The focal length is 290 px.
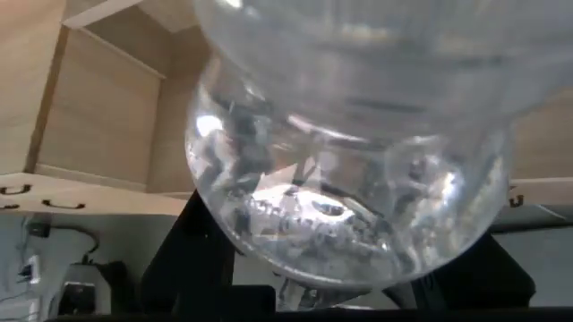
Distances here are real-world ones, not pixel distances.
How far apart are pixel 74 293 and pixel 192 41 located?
1.328 metres

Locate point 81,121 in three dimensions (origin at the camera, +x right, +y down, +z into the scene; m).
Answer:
(-0.431, -0.081, 0.615)

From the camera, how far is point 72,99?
0.601 m

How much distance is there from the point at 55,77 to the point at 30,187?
233mm

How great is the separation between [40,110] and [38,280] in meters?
1.842

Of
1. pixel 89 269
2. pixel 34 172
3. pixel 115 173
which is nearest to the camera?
pixel 34 172

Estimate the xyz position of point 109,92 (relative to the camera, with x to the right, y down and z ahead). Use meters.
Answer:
(-0.408, -0.155, 0.676)

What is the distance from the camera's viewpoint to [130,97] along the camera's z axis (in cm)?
72.5

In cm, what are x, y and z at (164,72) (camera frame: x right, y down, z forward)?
(-33.6, -23.8, 80.7)

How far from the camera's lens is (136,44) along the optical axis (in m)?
0.732

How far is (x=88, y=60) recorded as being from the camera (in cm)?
63.3

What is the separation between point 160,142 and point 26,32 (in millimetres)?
374

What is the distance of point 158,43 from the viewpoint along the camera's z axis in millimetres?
789

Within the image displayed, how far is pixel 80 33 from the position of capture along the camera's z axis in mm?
620

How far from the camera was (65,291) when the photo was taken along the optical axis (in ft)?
4.534

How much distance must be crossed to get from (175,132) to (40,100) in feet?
0.895

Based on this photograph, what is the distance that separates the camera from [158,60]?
0.790 m

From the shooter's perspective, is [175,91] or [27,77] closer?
[27,77]

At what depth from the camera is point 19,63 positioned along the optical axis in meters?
0.645

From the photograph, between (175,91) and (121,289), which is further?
(121,289)

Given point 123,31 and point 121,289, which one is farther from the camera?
point 121,289

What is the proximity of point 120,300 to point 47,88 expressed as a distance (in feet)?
3.927

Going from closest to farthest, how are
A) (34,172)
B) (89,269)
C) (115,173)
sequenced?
(34,172) → (115,173) → (89,269)
